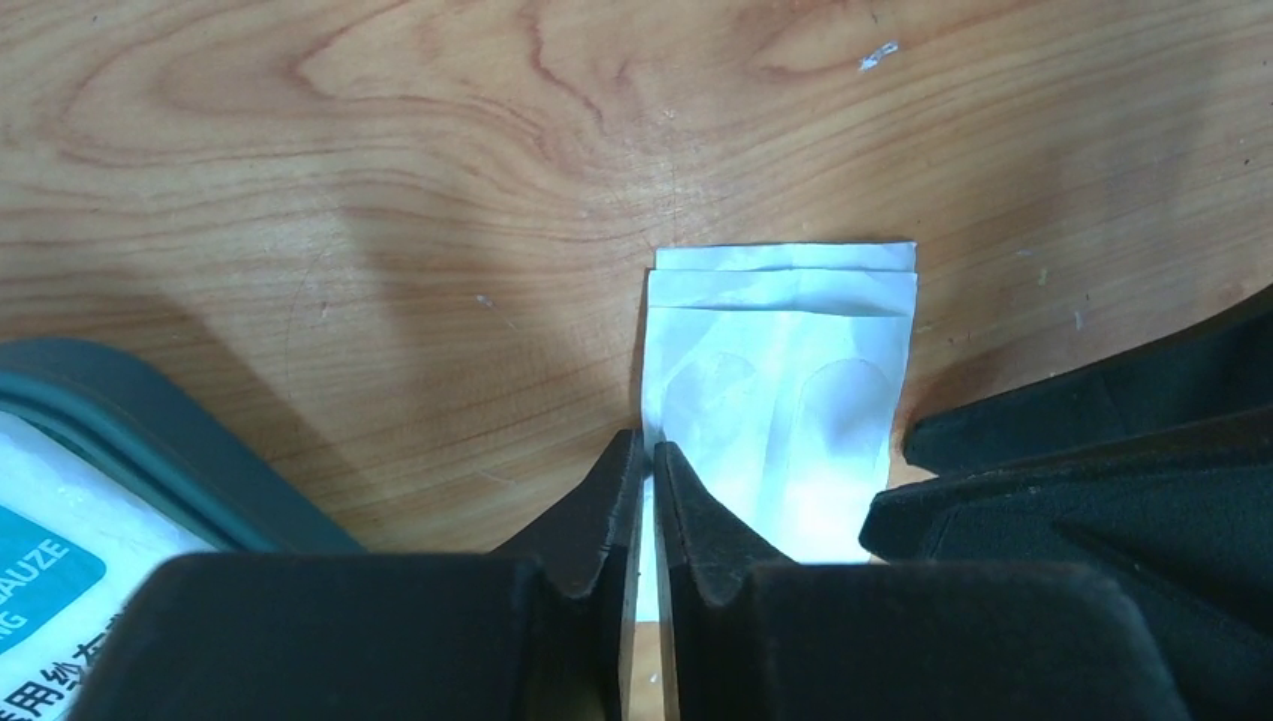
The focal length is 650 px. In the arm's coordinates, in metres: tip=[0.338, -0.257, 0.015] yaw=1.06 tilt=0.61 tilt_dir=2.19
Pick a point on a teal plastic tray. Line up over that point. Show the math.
Teal plastic tray: pixel (165, 436)
Going straight down, the gripper lands at: (641, 442)
Error right in the image ≈ -0.086 m
Error up in the image ≈ 0.021 m
Image right, in the arm's axes = (cos(yaw), sin(yaw)) = (cos(1.06), sin(1.06)) = (0.489, 0.872)
Image up, in the arm's axes = (-sin(yaw), cos(yaw)) = (-0.872, 0.489)
Move = error right × image right + error up × image up = -0.086 × (0.489, 0.872) + 0.021 × (-0.872, 0.489) = (-0.060, -0.065) m
Target = tip + move = (0.338, -0.257) + (-0.060, -0.065) = (0.278, -0.322) m
Length of the move = √((-0.060)² + (-0.065)²) = 0.088 m
Lined up already (within 0.02 m)? 0.088 ≥ 0.02, so no
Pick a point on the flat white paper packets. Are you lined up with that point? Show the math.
Flat white paper packets: pixel (781, 406)
Going straight down, the gripper lands at: (641, 442)
Error right in the image ≈ 0.032 m
Error up in the image ≈ 0.008 m
Image right, in the arm's axes = (cos(yaw), sin(yaw)) = (cos(1.06), sin(1.06)) = (0.489, 0.872)
Image up, in the arm's axes = (-sin(yaw), cos(yaw)) = (-0.872, 0.489)
Move = error right × image right + error up × image up = 0.032 × (0.489, 0.872) + 0.008 × (-0.872, 0.489) = (0.009, 0.032) m
Target = tip + move = (0.338, -0.257) + (0.009, 0.032) = (0.347, -0.225) m
Length of the move = √(0.009² + 0.032²) = 0.033 m
Lined up (within 0.02 m)? 0.033 ≥ 0.02, so no
